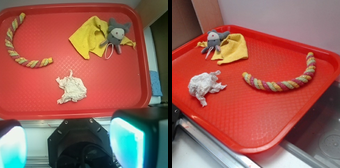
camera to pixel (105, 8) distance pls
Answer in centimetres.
32.6cm
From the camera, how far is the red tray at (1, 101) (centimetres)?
26.6cm
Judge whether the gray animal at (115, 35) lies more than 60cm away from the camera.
No
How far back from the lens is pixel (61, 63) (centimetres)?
29.6cm
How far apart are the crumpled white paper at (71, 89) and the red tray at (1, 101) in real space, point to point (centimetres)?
18.4cm
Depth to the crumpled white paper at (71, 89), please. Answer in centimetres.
27.4cm
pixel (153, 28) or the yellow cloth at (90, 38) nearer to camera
The yellow cloth at (90, 38)
